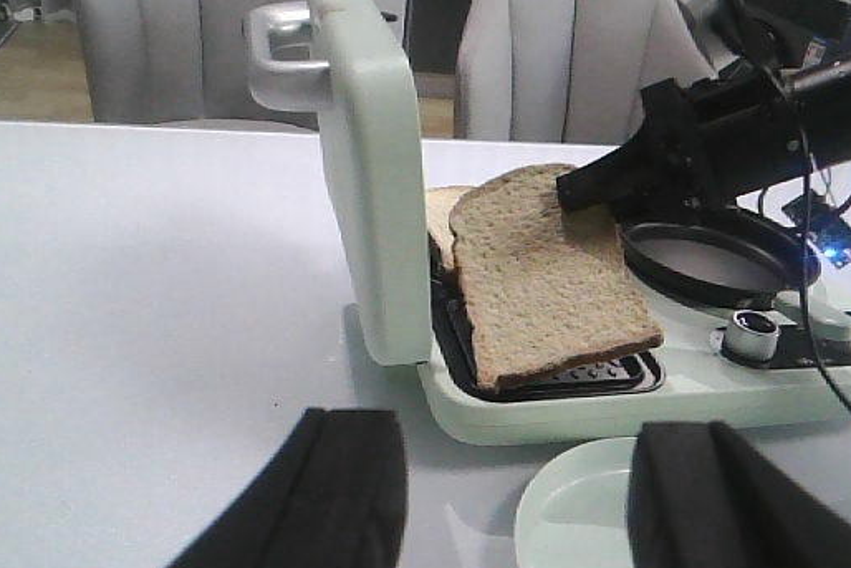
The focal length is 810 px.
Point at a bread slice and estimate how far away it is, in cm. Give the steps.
Position in the image: (557, 305)
Opposite edges: (465, 292), (619, 248)
Size in the image = √((619 − 465)² + (292 − 248)²) = 160 px
True size ≈ 9.4 cm
Distance from the camera = focal length × true size ÷ size in the image = 810 × 9.4 ÷ 160 = 47.6 cm
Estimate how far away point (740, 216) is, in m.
0.705
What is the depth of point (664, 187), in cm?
45.5
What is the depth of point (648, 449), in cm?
11.0
